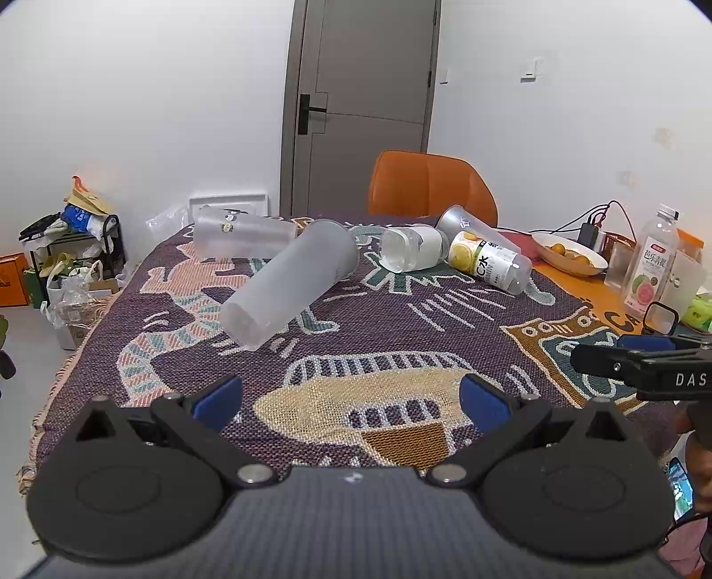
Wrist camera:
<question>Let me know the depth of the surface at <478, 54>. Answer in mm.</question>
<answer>1236mm.</answer>
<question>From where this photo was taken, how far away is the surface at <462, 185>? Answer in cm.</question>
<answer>104.1cm.</answer>
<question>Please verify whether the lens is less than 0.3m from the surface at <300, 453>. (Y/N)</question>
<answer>Y.</answer>
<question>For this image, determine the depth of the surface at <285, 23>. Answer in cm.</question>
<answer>130.4cm.</answer>
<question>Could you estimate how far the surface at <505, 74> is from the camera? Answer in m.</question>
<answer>1.105m.</answer>
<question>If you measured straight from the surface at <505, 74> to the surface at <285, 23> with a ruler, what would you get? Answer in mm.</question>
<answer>1171mm.</answer>
